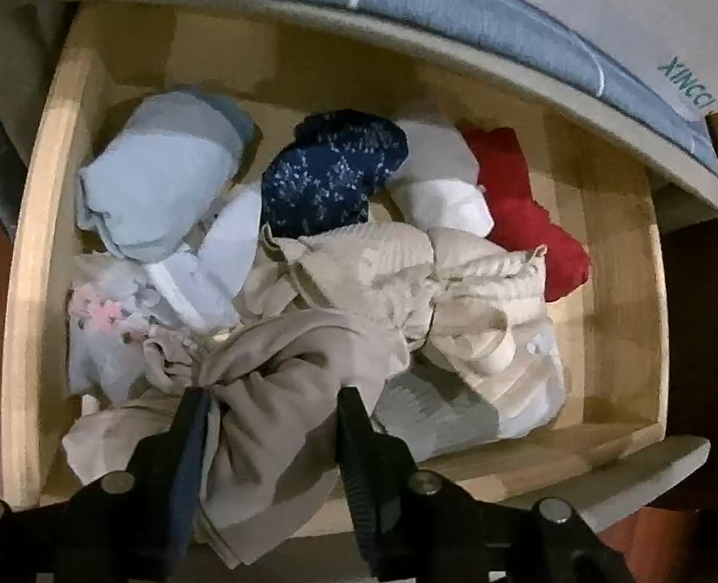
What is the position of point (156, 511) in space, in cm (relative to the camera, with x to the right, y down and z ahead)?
(-3.5, 4.1, 6.7)

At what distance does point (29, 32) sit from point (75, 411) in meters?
0.178

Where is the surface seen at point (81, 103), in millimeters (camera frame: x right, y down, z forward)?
(-112, -79, 144)

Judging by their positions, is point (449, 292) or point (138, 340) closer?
point (138, 340)

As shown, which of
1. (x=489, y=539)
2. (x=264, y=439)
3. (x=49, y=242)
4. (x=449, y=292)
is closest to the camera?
(x=489, y=539)

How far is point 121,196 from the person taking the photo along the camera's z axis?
16.1 centimetres

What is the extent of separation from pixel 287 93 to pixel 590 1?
0.629 feet

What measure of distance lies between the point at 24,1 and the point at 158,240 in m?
0.116

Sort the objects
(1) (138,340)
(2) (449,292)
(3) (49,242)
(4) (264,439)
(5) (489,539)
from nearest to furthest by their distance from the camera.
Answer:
(5) (489,539)
(4) (264,439)
(3) (49,242)
(1) (138,340)
(2) (449,292)

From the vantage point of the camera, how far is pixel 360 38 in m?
0.129

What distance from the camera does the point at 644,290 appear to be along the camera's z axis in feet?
1.029

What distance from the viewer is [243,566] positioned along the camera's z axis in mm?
123

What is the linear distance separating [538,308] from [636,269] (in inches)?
7.38

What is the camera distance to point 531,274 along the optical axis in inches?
8.05

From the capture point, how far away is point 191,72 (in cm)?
23.4

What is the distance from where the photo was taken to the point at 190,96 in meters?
0.194

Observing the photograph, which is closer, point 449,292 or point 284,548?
point 284,548

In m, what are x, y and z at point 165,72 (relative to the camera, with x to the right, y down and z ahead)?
(-0.113, -0.136, 0.227)

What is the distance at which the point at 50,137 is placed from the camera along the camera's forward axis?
0.431ft

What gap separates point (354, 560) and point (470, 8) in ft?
0.657

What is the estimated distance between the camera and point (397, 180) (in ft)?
0.832

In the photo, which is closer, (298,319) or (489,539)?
(489,539)

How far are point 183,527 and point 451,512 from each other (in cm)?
5.2
